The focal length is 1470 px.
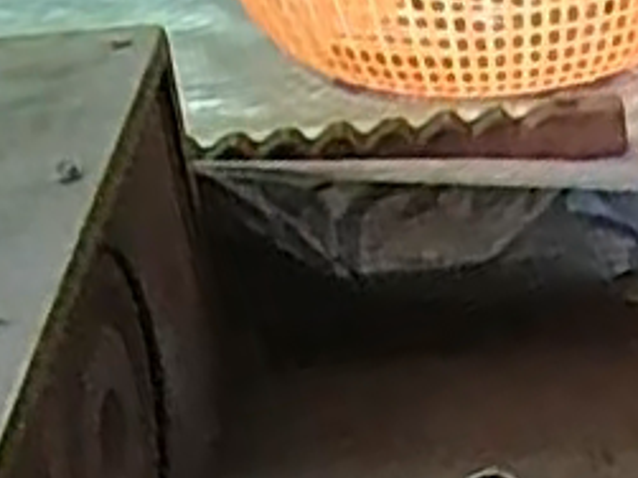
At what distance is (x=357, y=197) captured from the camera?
0.811 metres

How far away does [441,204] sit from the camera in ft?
2.623

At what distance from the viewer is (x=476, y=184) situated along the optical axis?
797mm

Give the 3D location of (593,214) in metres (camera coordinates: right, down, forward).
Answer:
(0.149, -0.013, 0.793)

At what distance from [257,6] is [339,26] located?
5.8 centimetres

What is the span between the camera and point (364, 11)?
83.2 cm

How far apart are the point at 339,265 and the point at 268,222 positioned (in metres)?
0.045

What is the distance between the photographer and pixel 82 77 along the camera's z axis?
0.705 meters

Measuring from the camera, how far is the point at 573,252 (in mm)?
795

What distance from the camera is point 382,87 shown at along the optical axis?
891 millimetres

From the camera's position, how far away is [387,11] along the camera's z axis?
82.7cm

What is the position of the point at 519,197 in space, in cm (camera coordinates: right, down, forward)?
(10.8, -2.2, 78.7)

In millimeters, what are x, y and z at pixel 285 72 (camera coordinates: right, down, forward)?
(-20, -103, 915)

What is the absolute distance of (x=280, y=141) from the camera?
82.7cm
